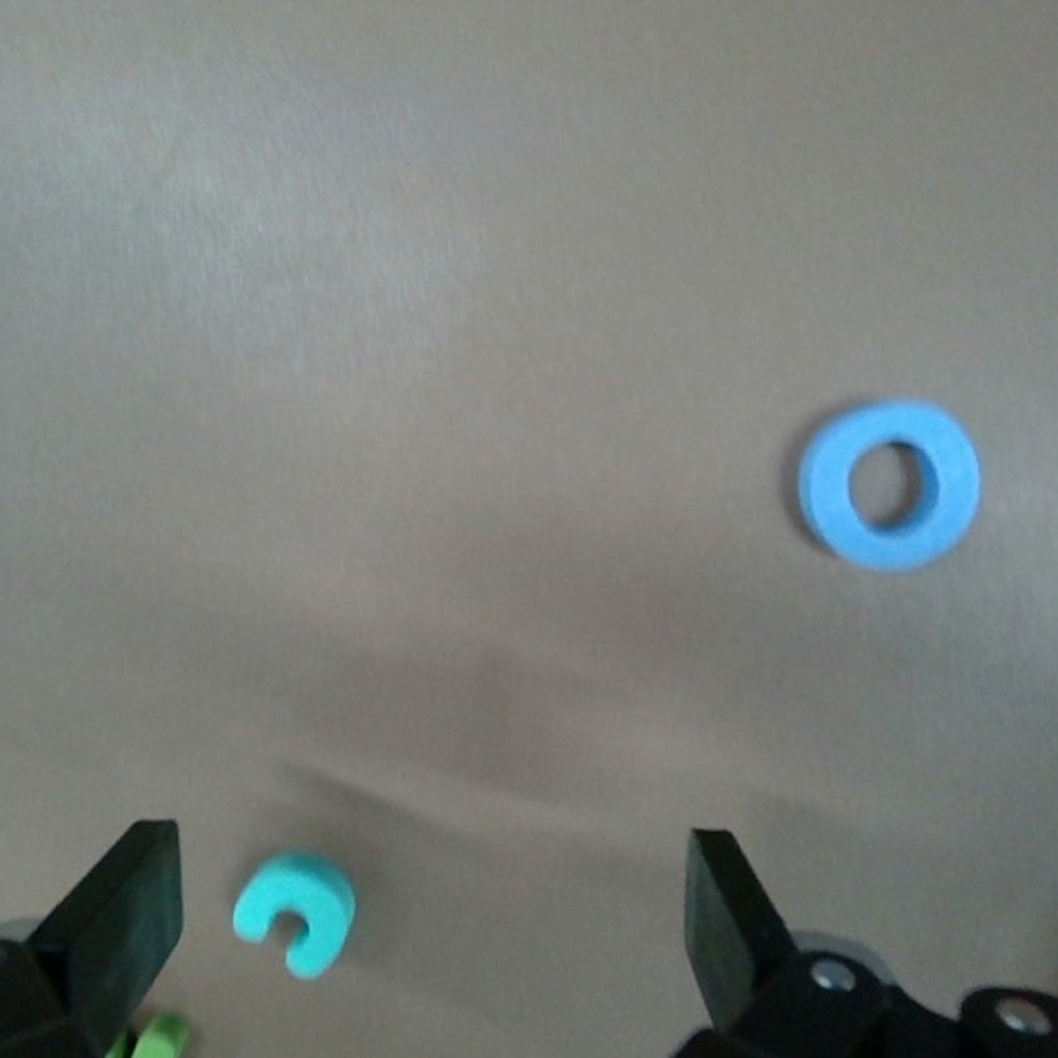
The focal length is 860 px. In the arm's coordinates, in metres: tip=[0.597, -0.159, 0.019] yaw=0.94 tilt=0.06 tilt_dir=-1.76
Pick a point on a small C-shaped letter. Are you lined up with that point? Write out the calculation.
Small C-shaped letter: pixel (298, 907)
Spot straight below the gripper: (448, 813)
Gap right in the picture ≈ -0.031 m
Gap up in the picture ≈ -0.018 m
Picture right, in the arm's axes = (cos(yaw), sin(yaw)) = (cos(0.94), sin(0.94)) = (0.590, 0.808)
Picture up, in the arm's axes = (-sin(yaw), cos(yaw)) = (-0.808, 0.590)
Move = gap right × picture right + gap up × picture up = -0.031 × (0.590, 0.808) + (-0.018) × (-0.808, 0.590) = (-0.004, -0.036) m
Target = tip + move = (0.597, -0.159) + (-0.004, -0.036) = (0.593, -0.195) m
Distance to move = √((-0.004)² + (-0.036)²) = 0.036 m
Lined up (within 0.02 m)? 0.036 ≥ 0.02, so no
